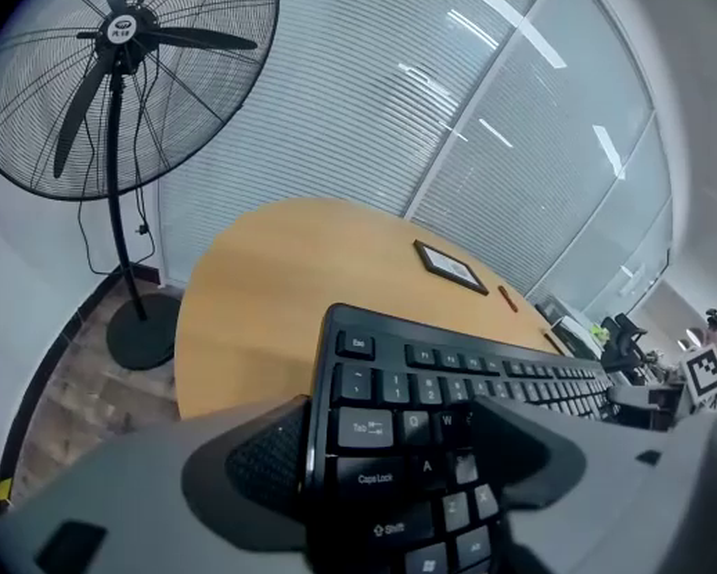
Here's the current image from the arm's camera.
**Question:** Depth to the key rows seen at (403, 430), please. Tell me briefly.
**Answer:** In camera coordinates, the key rows seen at (403, 430) has a depth of 8.9 cm.

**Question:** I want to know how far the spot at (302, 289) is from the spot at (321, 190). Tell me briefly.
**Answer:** Between the spot at (302, 289) and the spot at (321, 190), the distance is 63.5 cm.

